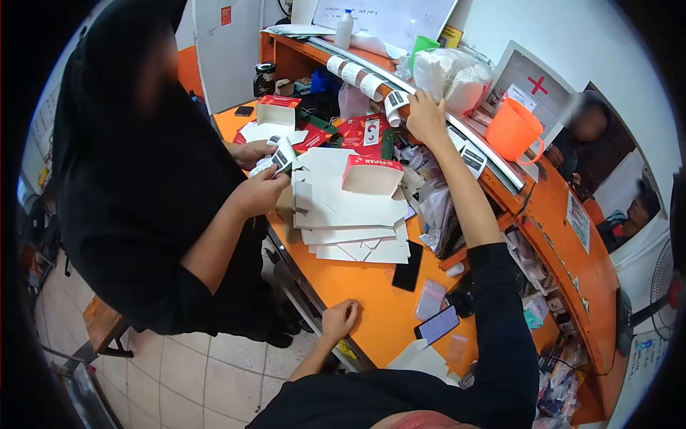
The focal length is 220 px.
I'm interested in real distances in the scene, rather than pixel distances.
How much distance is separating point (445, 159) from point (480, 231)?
0.463 ft

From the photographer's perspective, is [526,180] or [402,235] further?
[402,235]

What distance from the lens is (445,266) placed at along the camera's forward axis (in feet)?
2.298

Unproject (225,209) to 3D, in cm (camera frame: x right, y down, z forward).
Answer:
(-23.8, -2.5, 35.8)

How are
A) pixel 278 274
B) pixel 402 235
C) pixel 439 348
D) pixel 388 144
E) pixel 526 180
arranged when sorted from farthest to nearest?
pixel 278 274 > pixel 388 144 > pixel 402 235 > pixel 439 348 > pixel 526 180

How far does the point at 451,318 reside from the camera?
0.605 metres

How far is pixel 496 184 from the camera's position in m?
0.385

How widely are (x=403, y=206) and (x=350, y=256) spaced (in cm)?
27.2

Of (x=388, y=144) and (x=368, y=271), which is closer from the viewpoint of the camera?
(x=368, y=271)

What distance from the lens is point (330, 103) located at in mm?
1004

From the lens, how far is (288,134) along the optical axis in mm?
813

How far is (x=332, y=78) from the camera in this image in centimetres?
100.1

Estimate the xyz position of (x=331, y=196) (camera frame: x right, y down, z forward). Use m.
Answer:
(-0.072, -0.084, 0.695)

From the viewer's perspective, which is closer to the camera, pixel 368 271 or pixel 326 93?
pixel 368 271

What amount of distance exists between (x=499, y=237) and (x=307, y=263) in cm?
50.3

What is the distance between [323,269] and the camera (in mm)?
627

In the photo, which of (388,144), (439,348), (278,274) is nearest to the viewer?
(439,348)

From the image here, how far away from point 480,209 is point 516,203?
0.145m

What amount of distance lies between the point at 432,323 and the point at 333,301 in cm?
30.6

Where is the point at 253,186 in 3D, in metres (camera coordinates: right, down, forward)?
(-0.193, -0.071, 0.388)

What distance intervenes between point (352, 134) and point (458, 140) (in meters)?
0.585

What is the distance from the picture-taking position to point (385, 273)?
2.147ft

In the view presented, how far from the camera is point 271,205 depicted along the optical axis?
419mm
